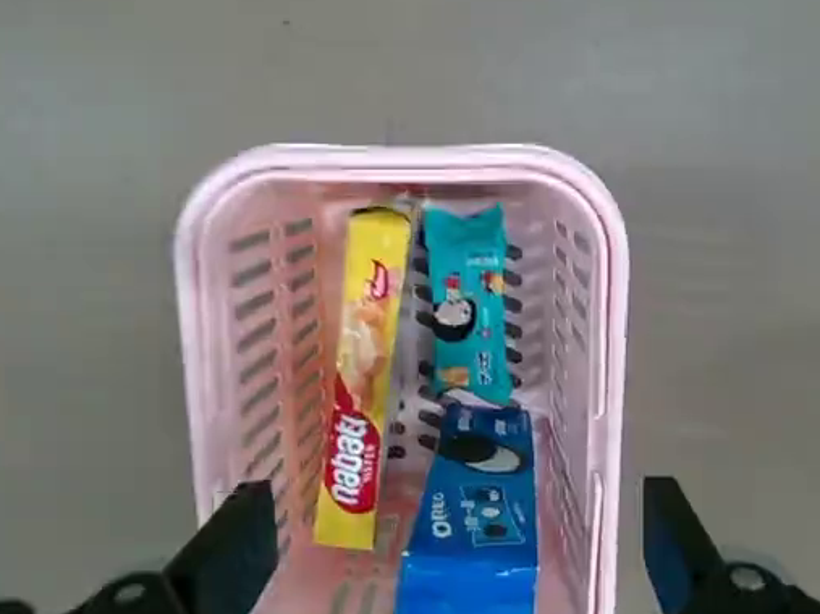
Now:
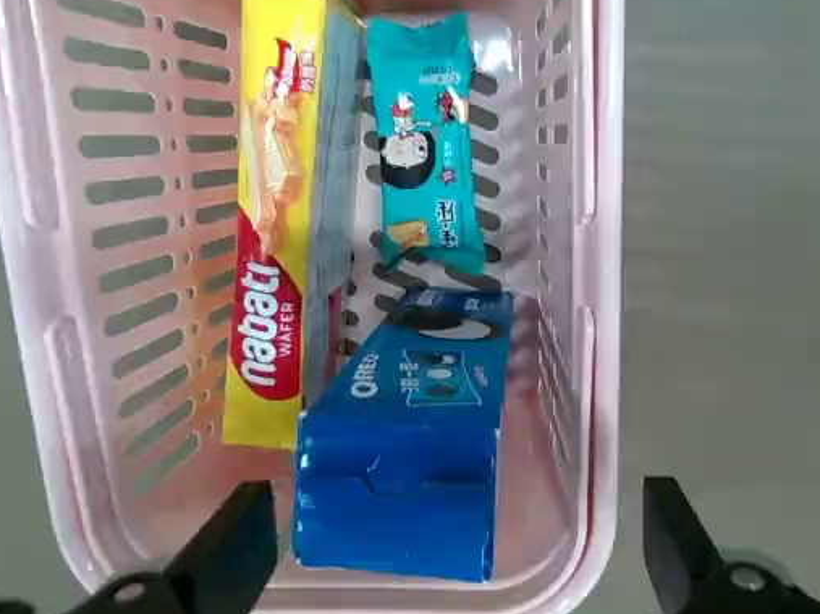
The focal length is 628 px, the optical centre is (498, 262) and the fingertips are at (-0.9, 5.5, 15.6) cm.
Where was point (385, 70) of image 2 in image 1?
[439, 249]
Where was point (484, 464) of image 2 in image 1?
[528, 591]
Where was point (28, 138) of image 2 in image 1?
[213, 353]
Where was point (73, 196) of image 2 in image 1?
[233, 384]
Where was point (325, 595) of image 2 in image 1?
out of view
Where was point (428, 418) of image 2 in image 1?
[489, 557]
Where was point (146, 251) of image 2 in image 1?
[266, 406]
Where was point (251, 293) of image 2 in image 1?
[343, 437]
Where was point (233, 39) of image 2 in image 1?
[317, 217]
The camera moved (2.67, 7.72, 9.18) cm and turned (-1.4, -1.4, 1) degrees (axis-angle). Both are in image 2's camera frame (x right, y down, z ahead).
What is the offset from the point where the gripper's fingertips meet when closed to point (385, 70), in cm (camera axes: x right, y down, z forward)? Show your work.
Same point in image 1: (439, 249)
Lens distortion: small
Corrected for the turn = (439, 249) rotated by (1.4, 1.4, -1) degrees = (454, 235)
Shift in y = 235 - 70 = 165 px
Pixels from centre = 235 - 262 = -27 px
Depth = (focal length * move down - pixels from centre * move ahead) / shift = (628 * 7.72 - (-27) * 9.18) / 165 = (4848.16 - (-247.86)) / 165 = 5096.02 / 165 = 30.9 cm
Right of the camera = (x - centre x) * depth / focal length = (385 - 498) * 30.9 / 628 = -5.6 cm
Down from the camera = (y - centre y) * depth / focal length = (70 - 262) * 30.9 / 628 = -9.4 cm
Offset = (right, down, depth) - fingertips = (-5.6, -9.4, 30.9) - (-0.9, 5.5, 15.6) = (-4.7, -14.9, 15.3) cm
Would the fingertips close on that exact spot? no
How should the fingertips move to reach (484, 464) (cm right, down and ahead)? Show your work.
Same point in image 1: (528, 591)
Lens distortion: small
Corrected for the turn = (528, 591) rotated by (1.4, 1.4, -1) degrees = (548, 571)
Shift in y = 571 - 464 = 107 px
Pixels from centre = 571 - 262 = 309 px
Depth = (focal length * move down - pixels from centre * move ahead) / shift = (628 * 7.72 - 309 * 9.18) / 107 = (4848.16 - 2836.62) / 107 = 2011.54 / 107 = 18.8 cm
Right of the camera = (x - centre x) * depth / focal length = (484 - 498) * 18.8 / 628 = -0.4 cm
Down from the camera = (y - centre y) * depth / focal length = (464 - 262) * 18.8 / 628 = 6.0 cm
Offset = (right, down, depth) - fingertips = (-0.4, 6.0, 18.8) - (-0.9, 5.5, 15.6) = (0.5, 0.5, 3.2) cm
Would the fingertips close on that exact spot? no
